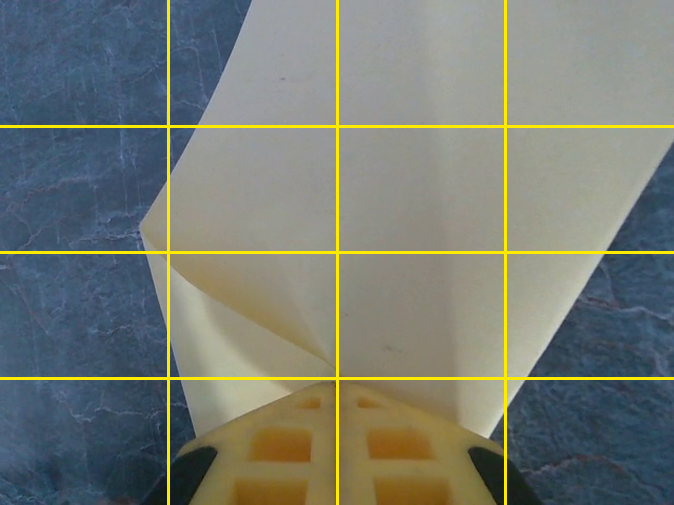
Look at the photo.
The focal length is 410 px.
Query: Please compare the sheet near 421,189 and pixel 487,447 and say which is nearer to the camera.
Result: pixel 487,447
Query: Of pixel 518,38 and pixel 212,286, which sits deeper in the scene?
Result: pixel 212,286
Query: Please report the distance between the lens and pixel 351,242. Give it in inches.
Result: 3.6 inches
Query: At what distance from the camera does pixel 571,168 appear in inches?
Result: 2.9 inches
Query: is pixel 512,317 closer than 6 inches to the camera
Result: yes
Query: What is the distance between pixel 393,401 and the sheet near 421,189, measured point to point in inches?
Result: 1.7 inches
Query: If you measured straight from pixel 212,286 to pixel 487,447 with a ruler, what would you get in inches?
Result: 3.0 inches
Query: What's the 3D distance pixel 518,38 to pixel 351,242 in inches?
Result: 2.0 inches
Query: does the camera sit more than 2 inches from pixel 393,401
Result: yes
